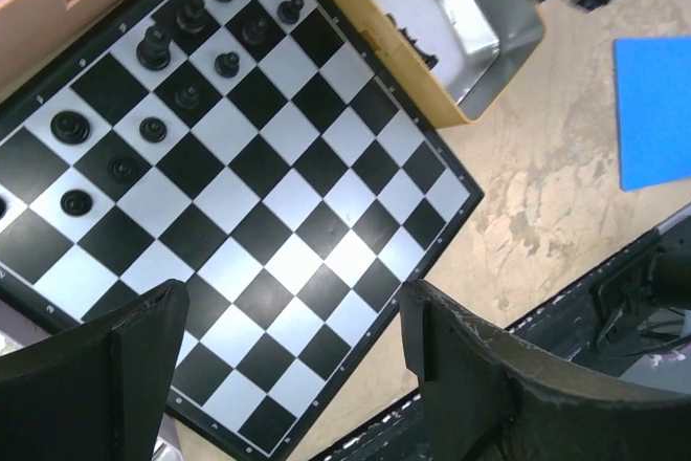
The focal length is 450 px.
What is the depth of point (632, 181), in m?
0.490
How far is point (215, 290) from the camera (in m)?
0.292
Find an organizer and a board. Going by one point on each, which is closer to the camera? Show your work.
Organizer: at (34, 25), depth ≈ 21.3 cm
Board: at (298, 198), depth ≈ 31.3 cm
Comparison: 21.3 < 31.3
Answer: organizer
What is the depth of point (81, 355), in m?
0.082
